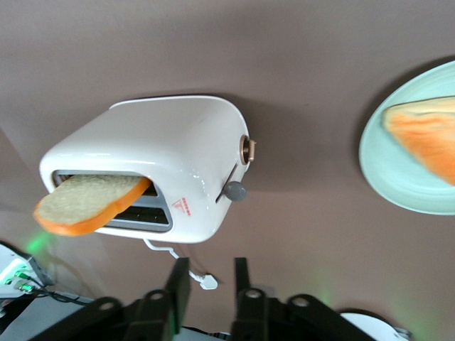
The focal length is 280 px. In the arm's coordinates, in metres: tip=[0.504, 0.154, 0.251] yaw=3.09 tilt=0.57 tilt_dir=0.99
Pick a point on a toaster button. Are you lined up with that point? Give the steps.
Toaster button: pixel (236, 190)
Spot straight below the gripper: (283, 102)
Error right in the picture ≈ -0.024 m
Error up in the picture ≈ -0.047 m
Picture right, in the arm's axes = (cos(yaw), sin(yaw)) = (cos(3.09), sin(3.09)) = (-0.999, 0.052)
Picture up, in the arm's axes = (-sin(yaw), cos(yaw)) = (-0.052, -0.999)
Move = error right × picture right + error up × picture up = -0.024 × (-0.999, 0.052) + (-0.047) × (-0.052, -0.999) = (0.026, 0.046) m
Target = tip + move = (0.504, 0.154) + (0.026, 0.046) = (0.530, 0.200) m
Length of the move = √(0.026² + 0.046²) = 0.053 m
Lined up (within 0.02 m)? 0.053 ≥ 0.02, so no
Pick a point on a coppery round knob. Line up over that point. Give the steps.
Coppery round knob: pixel (249, 150)
Spot straight below the gripper: (283, 102)
Error right in the picture ≈ -0.033 m
Error up in the picture ≈ -0.049 m
Picture right, in the arm's axes = (cos(yaw), sin(yaw)) = (cos(3.09), sin(3.09)) = (-0.999, 0.052)
Picture up, in the arm's axes = (-sin(yaw), cos(yaw)) = (-0.052, -0.999)
Move = error right × picture right + error up × picture up = -0.033 × (-0.999, 0.052) + (-0.049) × (-0.052, -0.999) = (0.036, 0.047) m
Target = tip + move = (0.504, 0.154) + (0.036, 0.047) = (0.540, 0.201) m
Length of the move = √(0.036² + 0.047²) = 0.059 m
Lined up to begin with (within 0.02 m)? 0.059 ≥ 0.02, so no
